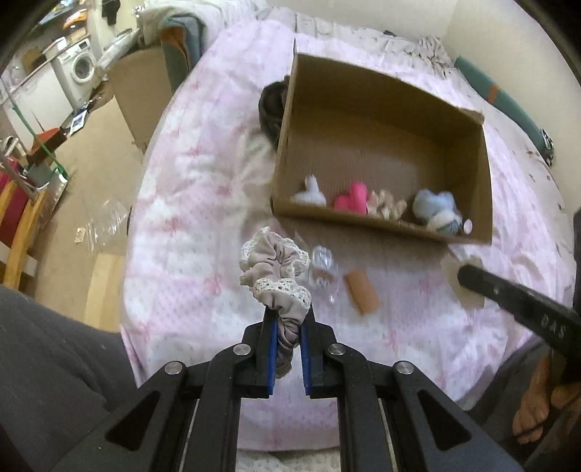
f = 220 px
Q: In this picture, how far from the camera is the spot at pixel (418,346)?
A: About 212 millimeters
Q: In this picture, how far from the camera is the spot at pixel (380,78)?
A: About 196 millimeters
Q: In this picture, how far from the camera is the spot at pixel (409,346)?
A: About 212 millimeters
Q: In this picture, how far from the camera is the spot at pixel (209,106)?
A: About 327 millimeters
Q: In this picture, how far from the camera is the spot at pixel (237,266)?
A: About 232 millimeters
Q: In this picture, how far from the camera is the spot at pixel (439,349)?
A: About 208 millimeters
